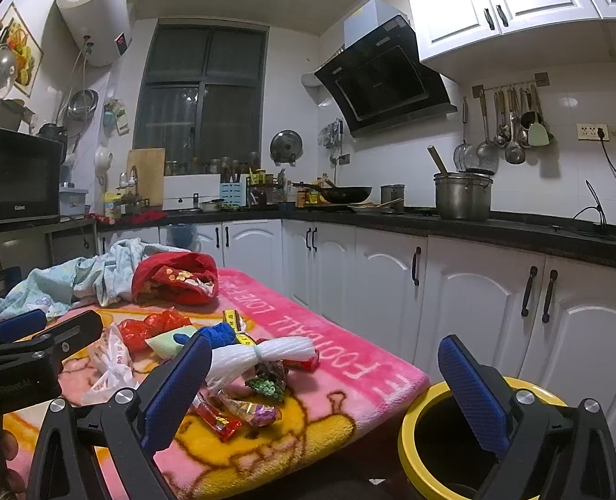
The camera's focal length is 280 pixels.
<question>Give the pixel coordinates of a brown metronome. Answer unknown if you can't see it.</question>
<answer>unknown</answer>
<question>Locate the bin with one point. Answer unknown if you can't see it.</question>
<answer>x=412, y=416</answer>
